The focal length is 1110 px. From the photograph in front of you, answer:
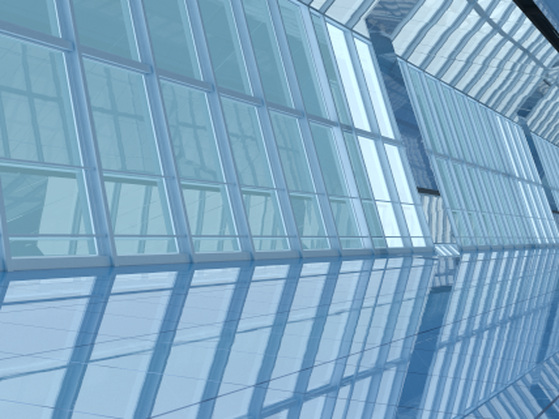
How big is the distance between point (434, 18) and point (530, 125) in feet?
90.0

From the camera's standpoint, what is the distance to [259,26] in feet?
127

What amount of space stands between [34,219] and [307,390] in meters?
34.4

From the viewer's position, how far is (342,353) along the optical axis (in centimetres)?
599

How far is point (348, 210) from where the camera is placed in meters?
38.1

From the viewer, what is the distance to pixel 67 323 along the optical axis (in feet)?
20.9

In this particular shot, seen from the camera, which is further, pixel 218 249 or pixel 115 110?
pixel 115 110

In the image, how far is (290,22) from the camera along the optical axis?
4015 cm

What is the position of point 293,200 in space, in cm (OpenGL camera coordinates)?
(41, 33, -3600)

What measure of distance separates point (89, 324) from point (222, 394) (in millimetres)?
2139

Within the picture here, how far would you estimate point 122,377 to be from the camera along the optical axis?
4.62 meters

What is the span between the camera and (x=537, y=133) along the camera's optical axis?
168 ft

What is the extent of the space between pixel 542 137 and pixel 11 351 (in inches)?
1977

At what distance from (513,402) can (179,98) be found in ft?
104

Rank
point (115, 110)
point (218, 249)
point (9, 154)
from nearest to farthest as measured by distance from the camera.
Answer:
point (218, 249) → point (115, 110) → point (9, 154)

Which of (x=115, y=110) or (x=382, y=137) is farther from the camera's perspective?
(x=115, y=110)

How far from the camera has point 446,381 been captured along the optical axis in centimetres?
525

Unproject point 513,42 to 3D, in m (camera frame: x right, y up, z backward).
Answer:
(4.18, 2.90, -20.37)

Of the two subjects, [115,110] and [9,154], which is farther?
[9,154]

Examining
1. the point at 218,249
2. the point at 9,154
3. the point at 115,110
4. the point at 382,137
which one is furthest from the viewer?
the point at 9,154

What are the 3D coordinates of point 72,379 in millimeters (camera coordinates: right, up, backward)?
(-774, -600, -4492)

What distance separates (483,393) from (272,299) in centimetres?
418

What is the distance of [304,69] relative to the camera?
39340mm
